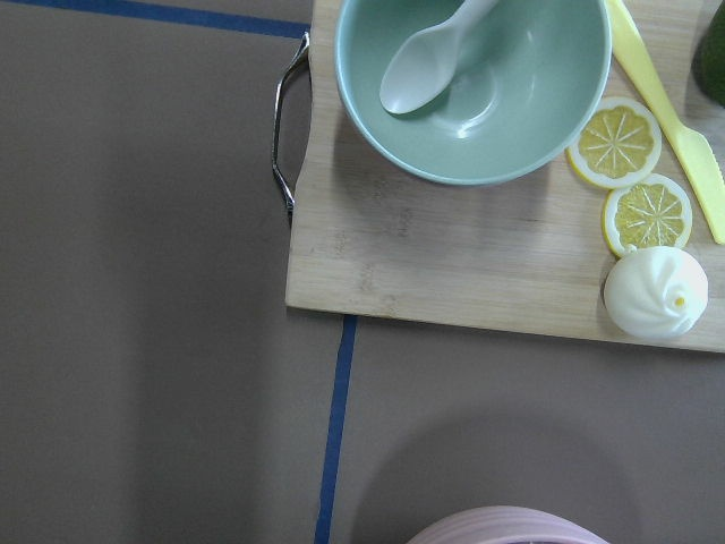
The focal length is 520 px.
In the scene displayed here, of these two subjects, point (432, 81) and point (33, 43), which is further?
point (33, 43)

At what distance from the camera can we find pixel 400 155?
0.271 metres

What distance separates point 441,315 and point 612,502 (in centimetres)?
17.5

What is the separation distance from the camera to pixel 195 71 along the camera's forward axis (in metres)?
0.337

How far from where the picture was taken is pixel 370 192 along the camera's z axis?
0.333m

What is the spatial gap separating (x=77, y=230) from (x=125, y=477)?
168 millimetres

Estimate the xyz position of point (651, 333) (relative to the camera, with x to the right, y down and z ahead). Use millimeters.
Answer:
(175, 39, 318)

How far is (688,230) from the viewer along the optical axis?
1.106ft

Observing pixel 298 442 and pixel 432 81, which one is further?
pixel 298 442

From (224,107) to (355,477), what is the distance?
0.260 metres

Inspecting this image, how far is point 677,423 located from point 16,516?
1.482ft

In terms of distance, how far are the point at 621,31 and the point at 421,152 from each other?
15.9 cm

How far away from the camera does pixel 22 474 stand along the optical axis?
1.152 ft

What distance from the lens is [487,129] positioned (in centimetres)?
30.7

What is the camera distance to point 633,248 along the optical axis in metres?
0.334

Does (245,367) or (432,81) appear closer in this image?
(432,81)

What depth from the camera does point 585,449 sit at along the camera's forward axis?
1.157 ft

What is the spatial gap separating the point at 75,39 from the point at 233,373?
23.9cm

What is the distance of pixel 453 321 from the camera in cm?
34.1

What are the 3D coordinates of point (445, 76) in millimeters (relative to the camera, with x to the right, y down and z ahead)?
(46, -110, 297)

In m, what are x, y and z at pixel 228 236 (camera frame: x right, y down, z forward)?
(-0.089, -0.022, 0.343)
